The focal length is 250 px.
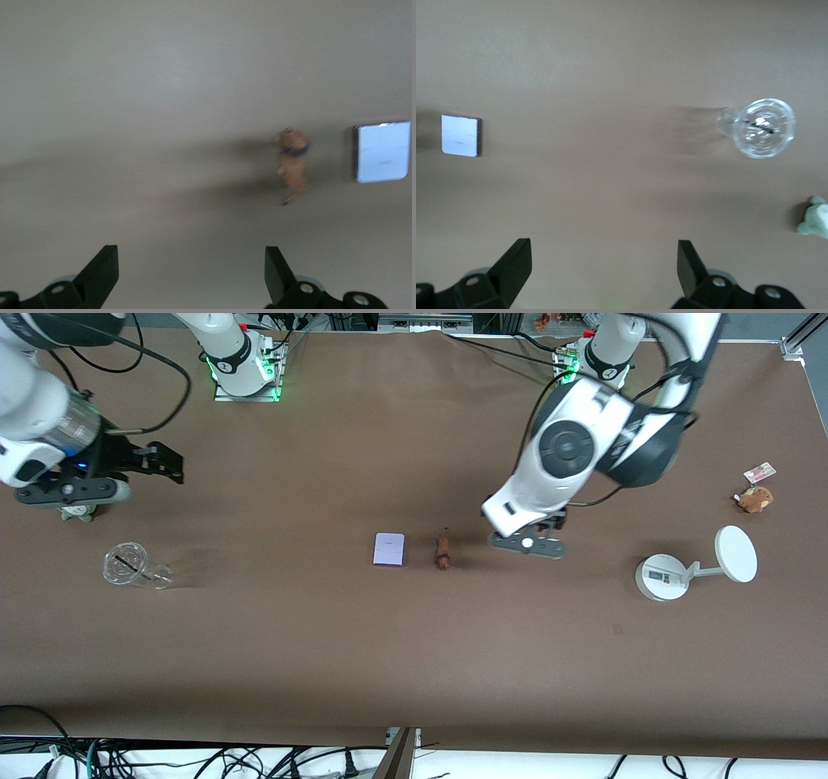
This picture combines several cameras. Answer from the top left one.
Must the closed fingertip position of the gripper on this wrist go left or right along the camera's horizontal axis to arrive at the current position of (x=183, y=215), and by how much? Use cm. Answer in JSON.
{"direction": "left", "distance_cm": 3.0}

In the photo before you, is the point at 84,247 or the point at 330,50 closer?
the point at 330,50

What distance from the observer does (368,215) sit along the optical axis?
0.40 metres

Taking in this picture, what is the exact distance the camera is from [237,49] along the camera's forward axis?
0.35m

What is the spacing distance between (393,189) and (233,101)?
0.944ft

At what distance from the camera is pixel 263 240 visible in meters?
0.41

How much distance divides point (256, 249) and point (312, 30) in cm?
34.2

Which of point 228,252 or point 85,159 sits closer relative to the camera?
point 85,159

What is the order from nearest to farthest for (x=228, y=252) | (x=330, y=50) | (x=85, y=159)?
(x=330, y=50), (x=85, y=159), (x=228, y=252)

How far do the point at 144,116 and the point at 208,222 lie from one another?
0.641 feet

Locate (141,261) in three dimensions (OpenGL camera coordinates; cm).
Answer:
(-11.5, -17.8, -42.6)

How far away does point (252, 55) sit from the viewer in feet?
1.15

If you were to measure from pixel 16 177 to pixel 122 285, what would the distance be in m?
0.25

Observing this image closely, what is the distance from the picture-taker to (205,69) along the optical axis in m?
0.36

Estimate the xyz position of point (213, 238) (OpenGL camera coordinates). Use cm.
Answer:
(0.9, -13.5, -41.4)

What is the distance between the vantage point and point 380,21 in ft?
1.10

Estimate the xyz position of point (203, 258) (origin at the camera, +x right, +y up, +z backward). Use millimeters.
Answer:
(-7, -170, -422)

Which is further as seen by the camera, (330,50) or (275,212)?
(275,212)

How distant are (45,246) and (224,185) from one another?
327mm

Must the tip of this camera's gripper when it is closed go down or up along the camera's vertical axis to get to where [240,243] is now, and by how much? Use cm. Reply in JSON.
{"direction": "down", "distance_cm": 8.2}

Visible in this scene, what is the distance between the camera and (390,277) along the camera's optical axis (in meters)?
0.42

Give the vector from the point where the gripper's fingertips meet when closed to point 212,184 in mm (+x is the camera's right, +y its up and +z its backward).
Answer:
(18, 21, -229)

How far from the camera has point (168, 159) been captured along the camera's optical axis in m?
0.39

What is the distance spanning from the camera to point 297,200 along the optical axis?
39.6 cm

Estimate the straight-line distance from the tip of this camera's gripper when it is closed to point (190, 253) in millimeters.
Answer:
276

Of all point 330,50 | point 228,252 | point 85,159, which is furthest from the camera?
point 228,252

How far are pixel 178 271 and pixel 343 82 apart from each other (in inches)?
15.64
